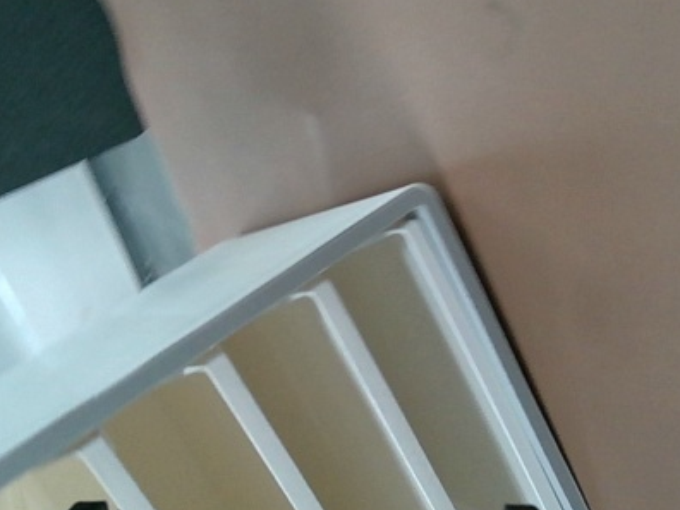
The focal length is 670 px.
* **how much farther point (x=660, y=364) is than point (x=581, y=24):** 5.1 centimeters
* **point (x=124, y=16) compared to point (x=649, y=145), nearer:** point (x=649, y=145)
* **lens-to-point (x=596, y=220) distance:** 30.5 centimeters
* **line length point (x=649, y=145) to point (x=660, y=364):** 11.3 centimeters
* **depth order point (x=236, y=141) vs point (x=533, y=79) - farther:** point (x=236, y=141)
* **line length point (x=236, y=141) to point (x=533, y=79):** 32.9 centimeters
